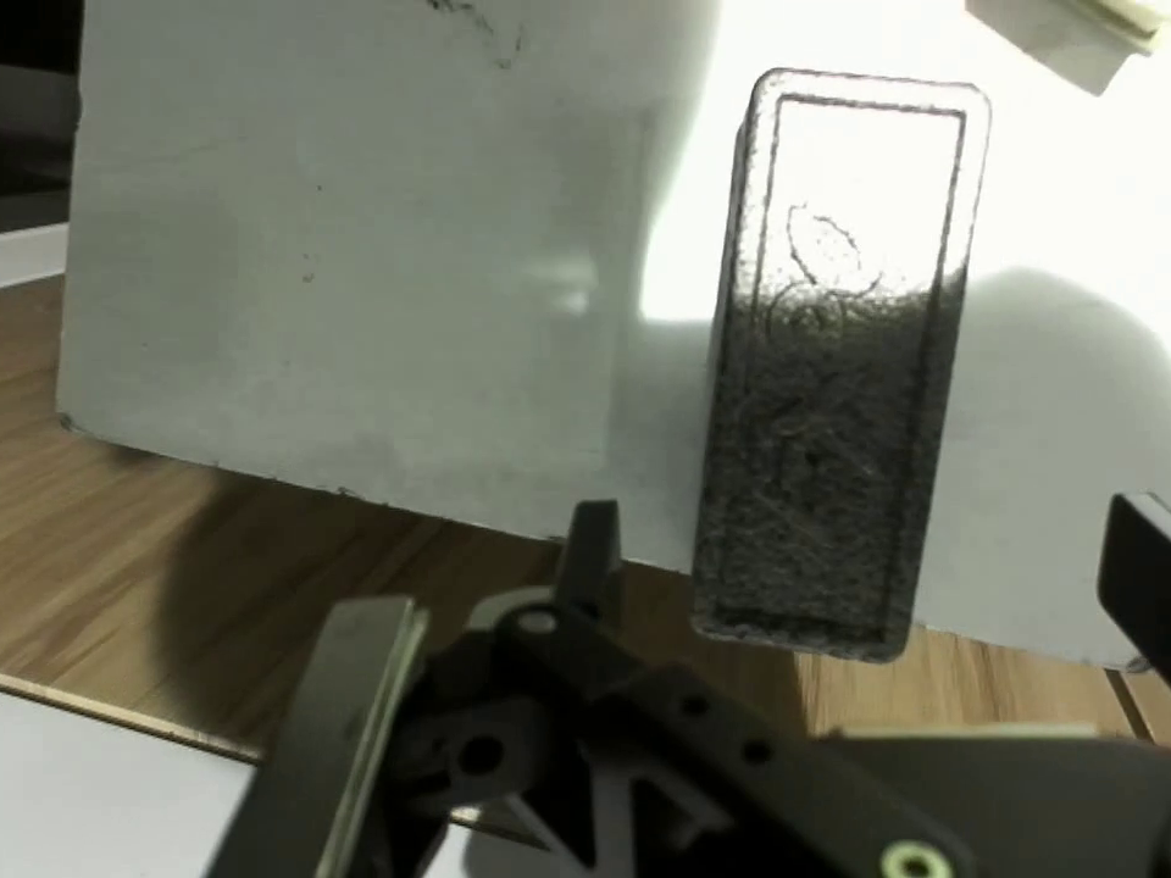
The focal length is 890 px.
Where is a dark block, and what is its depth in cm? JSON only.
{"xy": [828, 390], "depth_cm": 20.3}
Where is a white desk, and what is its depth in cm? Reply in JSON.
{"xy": [353, 306], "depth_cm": 23.3}
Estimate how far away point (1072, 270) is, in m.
0.206
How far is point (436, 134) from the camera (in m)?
0.223
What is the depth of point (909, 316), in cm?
20.0
